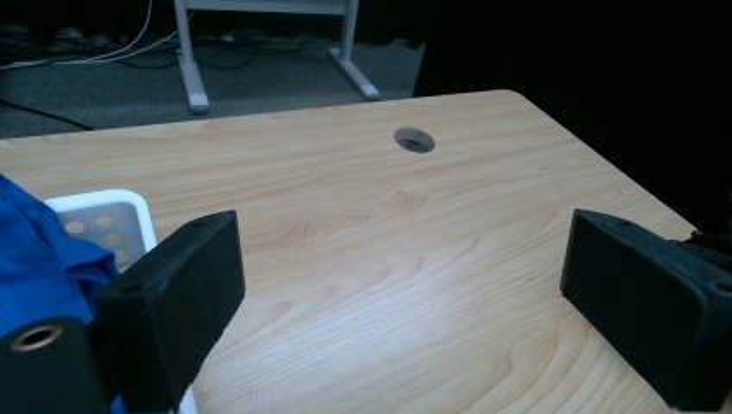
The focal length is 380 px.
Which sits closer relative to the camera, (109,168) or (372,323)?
(372,323)

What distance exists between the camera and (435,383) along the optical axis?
0.25m

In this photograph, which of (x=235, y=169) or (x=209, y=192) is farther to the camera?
(x=235, y=169)

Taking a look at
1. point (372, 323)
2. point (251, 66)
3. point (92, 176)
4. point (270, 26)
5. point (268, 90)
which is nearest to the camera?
point (372, 323)

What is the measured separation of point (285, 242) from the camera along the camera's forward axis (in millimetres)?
304

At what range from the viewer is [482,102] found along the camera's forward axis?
21.49 inches

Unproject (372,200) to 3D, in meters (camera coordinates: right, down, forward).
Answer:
(0.005, -0.006, 0.356)

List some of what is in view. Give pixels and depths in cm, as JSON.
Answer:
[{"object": "blue cloth", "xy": [40, 259], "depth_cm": 18.3}, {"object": "basket", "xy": [111, 221], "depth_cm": 21.4}]

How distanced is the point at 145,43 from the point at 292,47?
66.7 cm

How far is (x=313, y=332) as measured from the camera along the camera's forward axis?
0.837 feet

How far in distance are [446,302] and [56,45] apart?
6.476 ft

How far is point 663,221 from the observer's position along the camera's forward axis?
0.42 meters

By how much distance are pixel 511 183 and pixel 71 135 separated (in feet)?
1.45

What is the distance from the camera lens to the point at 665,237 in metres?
0.41

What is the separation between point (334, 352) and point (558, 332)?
178 mm

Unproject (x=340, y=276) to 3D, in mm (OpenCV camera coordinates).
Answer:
(-20, 54, 291)

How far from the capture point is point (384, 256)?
31.3 centimetres

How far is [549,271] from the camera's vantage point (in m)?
0.34
